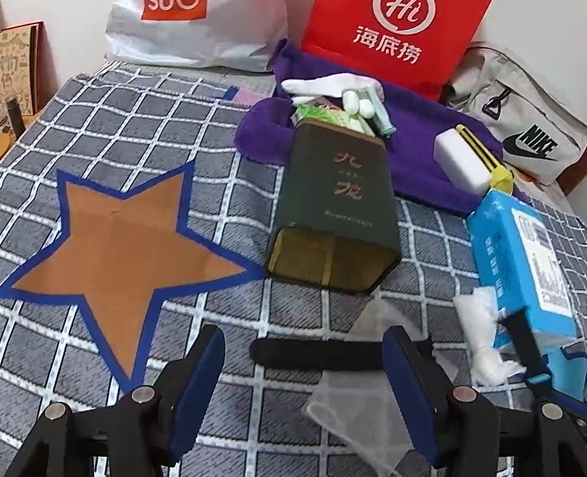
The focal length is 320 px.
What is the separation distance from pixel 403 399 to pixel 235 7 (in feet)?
1.26

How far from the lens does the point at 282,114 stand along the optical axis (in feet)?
0.97

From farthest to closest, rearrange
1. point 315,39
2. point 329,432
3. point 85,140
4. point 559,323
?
point 315,39
point 85,140
point 559,323
point 329,432

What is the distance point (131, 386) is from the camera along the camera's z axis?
154 millimetres

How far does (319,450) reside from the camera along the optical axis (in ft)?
0.52

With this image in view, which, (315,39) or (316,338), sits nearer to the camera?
(316,338)

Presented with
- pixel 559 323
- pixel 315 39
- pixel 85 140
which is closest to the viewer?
pixel 559 323

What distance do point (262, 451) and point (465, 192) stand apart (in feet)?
0.98

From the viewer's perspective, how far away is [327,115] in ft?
1.01

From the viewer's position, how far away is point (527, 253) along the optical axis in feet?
0.77

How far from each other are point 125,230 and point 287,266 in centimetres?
12.2

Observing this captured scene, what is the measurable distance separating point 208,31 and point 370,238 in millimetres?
311

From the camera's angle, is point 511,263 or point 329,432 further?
point 511,263

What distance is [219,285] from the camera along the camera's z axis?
0.21 m

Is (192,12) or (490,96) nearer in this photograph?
(192,12)

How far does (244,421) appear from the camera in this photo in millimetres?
161

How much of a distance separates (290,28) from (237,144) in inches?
10.31

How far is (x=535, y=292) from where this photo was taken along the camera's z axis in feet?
0.69

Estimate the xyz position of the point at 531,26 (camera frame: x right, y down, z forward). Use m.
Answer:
(0.444, -0.411, 0.375)

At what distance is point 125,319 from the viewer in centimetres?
17.6

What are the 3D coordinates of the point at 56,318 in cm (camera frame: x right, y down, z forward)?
(-15.4, 5.0, 16.0)

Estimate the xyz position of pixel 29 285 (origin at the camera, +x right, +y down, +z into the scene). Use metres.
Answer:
(-0.182, 0.030, 0.163)

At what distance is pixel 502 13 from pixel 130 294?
2.243ft
